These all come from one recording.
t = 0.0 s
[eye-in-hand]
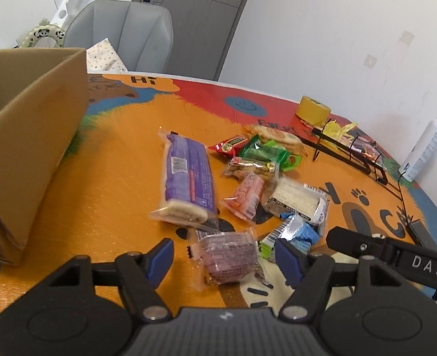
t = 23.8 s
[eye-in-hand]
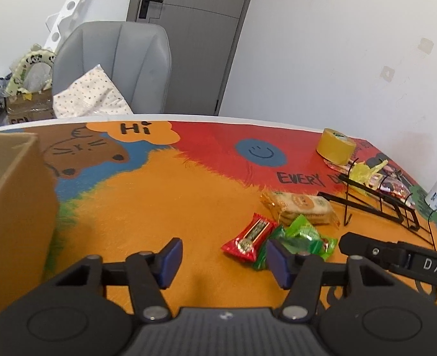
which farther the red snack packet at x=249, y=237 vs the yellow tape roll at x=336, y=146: the yellow tape roll
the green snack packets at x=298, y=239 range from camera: 220 mm
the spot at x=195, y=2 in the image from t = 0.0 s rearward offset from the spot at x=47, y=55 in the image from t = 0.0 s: 1307 mm
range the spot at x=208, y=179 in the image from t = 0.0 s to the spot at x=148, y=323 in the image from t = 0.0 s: 172 mm
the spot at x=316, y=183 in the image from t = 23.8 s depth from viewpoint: 376 mm
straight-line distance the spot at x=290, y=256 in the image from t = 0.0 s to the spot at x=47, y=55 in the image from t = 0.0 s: 301 mm
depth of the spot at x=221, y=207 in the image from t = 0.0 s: 234 mm
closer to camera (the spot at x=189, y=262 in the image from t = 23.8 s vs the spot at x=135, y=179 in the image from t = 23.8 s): the spot at x=189, y=262 in the image from t = 23.8 s
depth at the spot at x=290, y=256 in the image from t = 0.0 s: 112 mm
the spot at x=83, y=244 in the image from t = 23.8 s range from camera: 193 mm
